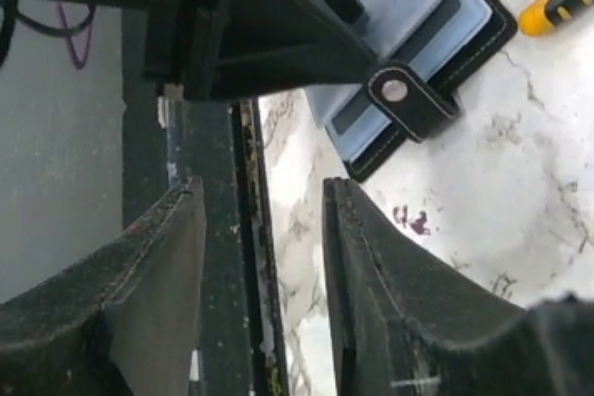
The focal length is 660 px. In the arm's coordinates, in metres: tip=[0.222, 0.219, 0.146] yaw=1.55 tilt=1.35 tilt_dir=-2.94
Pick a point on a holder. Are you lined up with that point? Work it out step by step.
Holder: at (412, 4)
Spot straight below the gripper: (543, 257)
Offset right in the picture ≈ -0.035 m
Offset up in the picture ≈ 0.115 m
Picture right, in the arm's axes = (cos(yaw), sin(yaw)) = (cos(1.55), sin(1.55)) = (0.021, 1.000)
Picture up, in the arm's axes = (-sin(yaw), cos(yaw)) = (-1.000, 0.021)
Move = offset right × picture right + offset up × picture up = -0.035 × (0.021, 1.000) + 0.115 × (-1.000, 0.021) = (-0.116, -0.033) m
Goal = tip + move = (0.222, 0.219) + (-0.116, -0.033) = (0.106, 0.186) m
Distance to move = √((-0.116)² + (-0.033)²) = 0.121 m
Lined up (within 0.02 m)? 0.121 ≥ 0.02, so no
